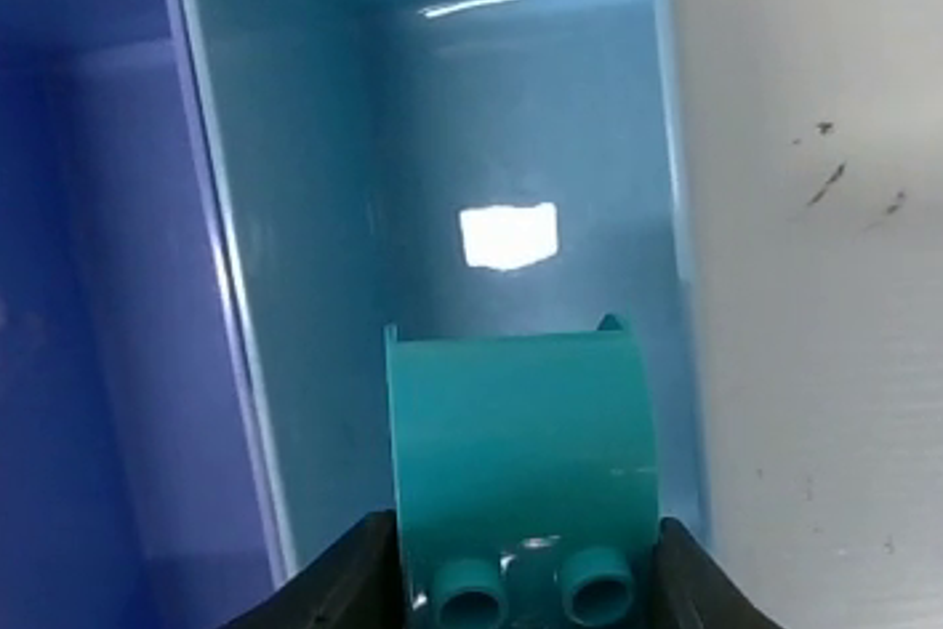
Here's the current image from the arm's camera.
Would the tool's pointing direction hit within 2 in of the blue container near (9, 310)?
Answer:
no
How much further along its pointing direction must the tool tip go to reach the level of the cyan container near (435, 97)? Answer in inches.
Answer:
5 in
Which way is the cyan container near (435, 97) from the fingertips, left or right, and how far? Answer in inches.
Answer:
left by 1 in
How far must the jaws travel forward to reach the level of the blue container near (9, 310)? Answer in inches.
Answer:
3 in
